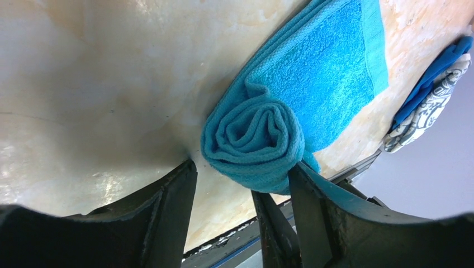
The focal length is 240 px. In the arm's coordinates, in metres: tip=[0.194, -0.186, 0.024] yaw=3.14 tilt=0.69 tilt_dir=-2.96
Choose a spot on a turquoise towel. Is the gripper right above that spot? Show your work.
Turquoise towel: pixel (313, 75)
Going straight down, the gripper lands at: (240, 165)
Error right in the image ≈ 0.062 m
Error up in the image ≈ 0.038 m
Image right, in the arm's axes = (cos(yaw), sin(yaw)) = (cos(3.14), sin(3.14)) = (-1.000, 0.002)
Image up, in the arm's axes = (-sin(yaw), cos(yaw)) = (-0.002, -1.000)
Move = error right × image right + error up × image up = 0.062 × (-1.000, 0.002) + 0.038 × (-0.002, -1.000) = (-0.062, -0.038) m
Target = tip + move = (0.194, -0.186) + (-0.062, -0.038) = (0.132, -0.224) m
Length of the move = √((-0.062)² + (-0.038)²) = 0.073 m
Lined up (within 0.02 m)? 0.073 ≥ 0.02, so no
